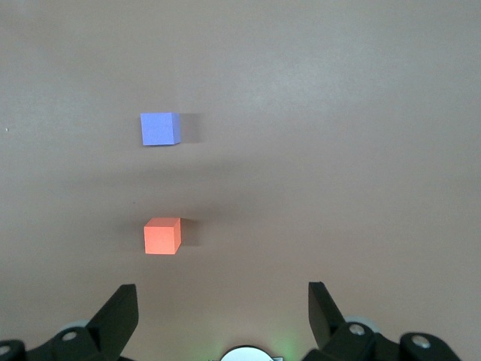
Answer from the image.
Query: Trimming the image from the top edge downward, which of the blue block seen at column 161, row 127 or the orange block seen at column 161, row 231 stays visible longer?
Result: The orange block.
Query: Treating the image as a 2D array with row 0 at the bottom, is the blue block seen at column 161, row 127 in a higher-numbered row than the orange block seen at column 161, row 231?
Result: Yes.
Query: To drag the orange block seen at column 161, row 231 away from the centre of the photo, which way should it be pulled, right or left?
Result: Left.
Query: Which edge of the photo, left or right, is the blue block seen at column 161, row 127 farther from?
Result: Right.
